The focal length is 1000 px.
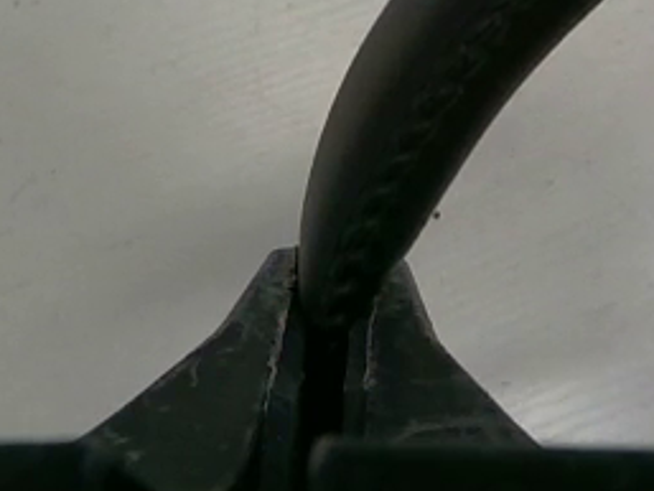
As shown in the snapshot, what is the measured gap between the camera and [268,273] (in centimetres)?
13.7

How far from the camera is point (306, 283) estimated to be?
4.48 inches

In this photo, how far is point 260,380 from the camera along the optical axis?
0.322 ft

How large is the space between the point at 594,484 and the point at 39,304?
0.282 meters

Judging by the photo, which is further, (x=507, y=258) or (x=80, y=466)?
(x=507, y=258)

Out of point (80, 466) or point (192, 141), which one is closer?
point (80, 466)

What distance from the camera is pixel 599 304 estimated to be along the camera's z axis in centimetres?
30.8

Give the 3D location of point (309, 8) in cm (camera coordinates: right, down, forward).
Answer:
(-0.5, -7.2, 29.8)

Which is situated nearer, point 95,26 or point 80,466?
point 80,466

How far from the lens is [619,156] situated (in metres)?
0.305

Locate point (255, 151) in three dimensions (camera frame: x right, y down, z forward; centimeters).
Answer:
(-2.1, -2.9, 30.0)

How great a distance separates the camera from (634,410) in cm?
31.1

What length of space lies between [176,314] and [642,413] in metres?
0.147

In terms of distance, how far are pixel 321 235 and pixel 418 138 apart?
0.055 ft

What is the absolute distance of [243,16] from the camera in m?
0.297

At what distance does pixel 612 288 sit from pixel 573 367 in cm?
2.7

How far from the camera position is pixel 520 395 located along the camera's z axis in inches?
12.16

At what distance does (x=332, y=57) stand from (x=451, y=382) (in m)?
0.215

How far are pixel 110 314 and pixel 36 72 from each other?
0.075 meters

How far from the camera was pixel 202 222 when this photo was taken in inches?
11.84

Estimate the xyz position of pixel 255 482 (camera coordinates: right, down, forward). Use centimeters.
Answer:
(-0.5, 1.8, 7.7)
